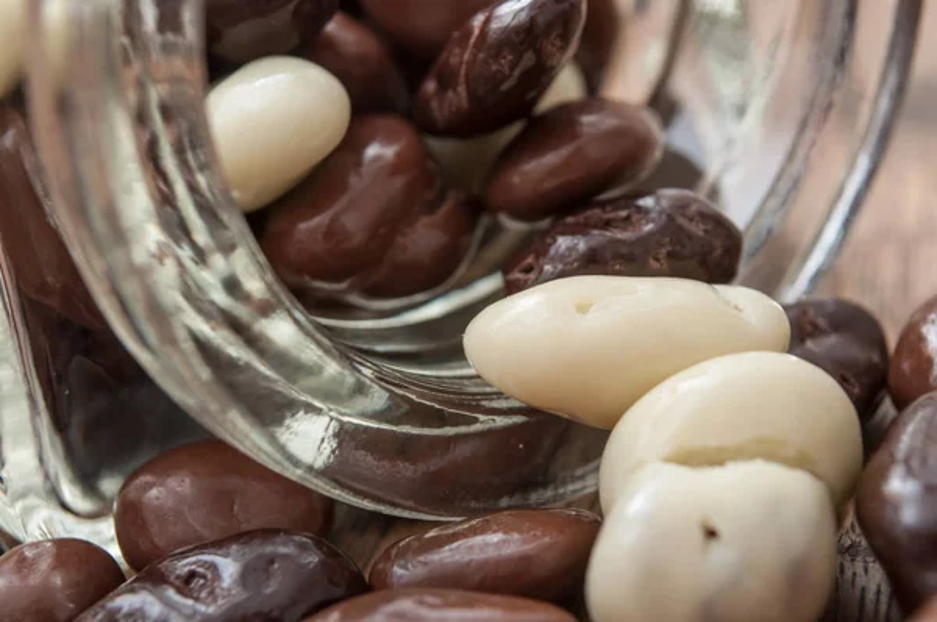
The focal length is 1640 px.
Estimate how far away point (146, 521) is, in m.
0.157
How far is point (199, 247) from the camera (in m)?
0.143
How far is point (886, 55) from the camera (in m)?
0.203
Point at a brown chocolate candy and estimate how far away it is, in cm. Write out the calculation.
Location: (634, 241)
Opposite edges: (503, 269), (737, 232)
Apparent span = √((737 − 503)² + (269 − 232)²) = 237 px
True span ≈ 2.4 cm
Depth = focal length × true span ÷ apparent span = 1640 × 2.4 ÷ 237 = 16.6 cm
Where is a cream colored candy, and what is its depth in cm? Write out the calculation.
Location: (614, 339)
Opposite edges: (470, 358), (786, 318)
Apparent span = √((786 − 470)² + (358 − 318)²) = 319 px
True span ≈ 2.9 cm
Depth = focal length × true span ÷ apparent span = 1640 × 2.9 ÷ 319 = 14.9 cm
